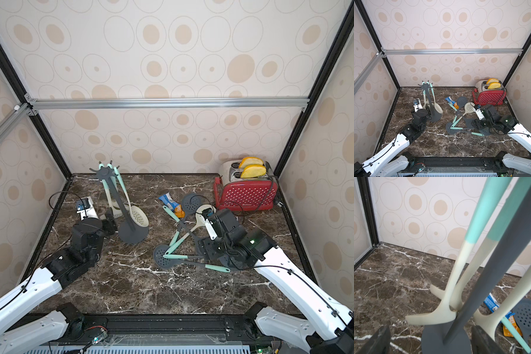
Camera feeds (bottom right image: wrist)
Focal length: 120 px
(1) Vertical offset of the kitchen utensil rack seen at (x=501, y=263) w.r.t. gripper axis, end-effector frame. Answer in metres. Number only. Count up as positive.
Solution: 0.043
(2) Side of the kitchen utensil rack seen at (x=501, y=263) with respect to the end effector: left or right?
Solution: right
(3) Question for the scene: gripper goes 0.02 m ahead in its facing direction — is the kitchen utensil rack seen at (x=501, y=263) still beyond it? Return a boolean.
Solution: True
